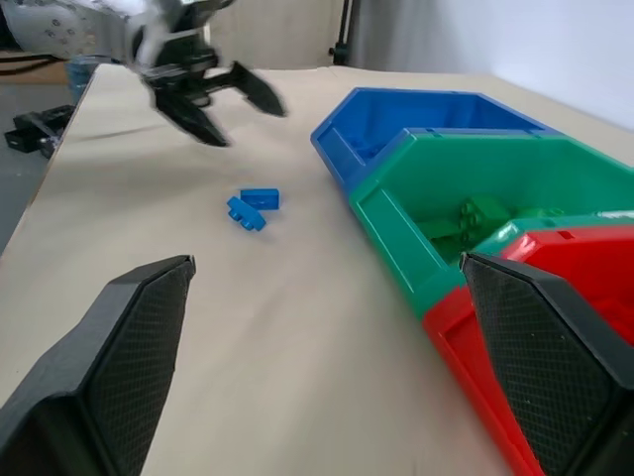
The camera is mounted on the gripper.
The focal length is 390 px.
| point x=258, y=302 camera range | 9.2 in. |
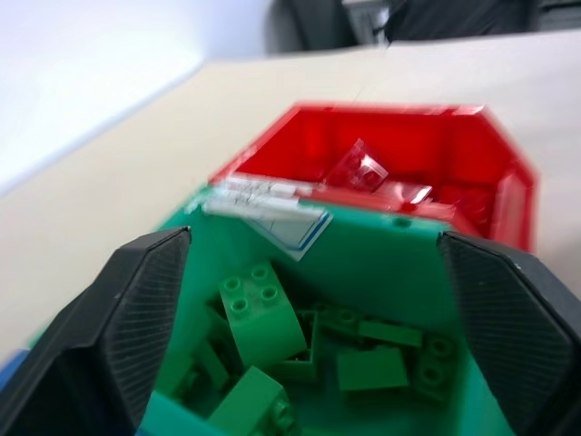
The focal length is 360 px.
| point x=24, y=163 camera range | 19.0 in. |
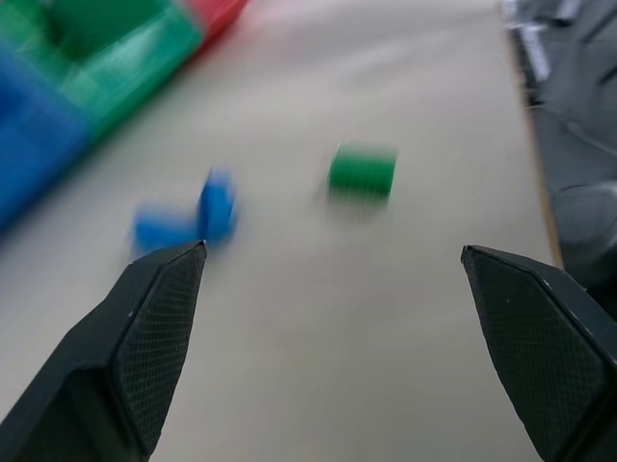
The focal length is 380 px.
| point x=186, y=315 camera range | 3.3 in. |
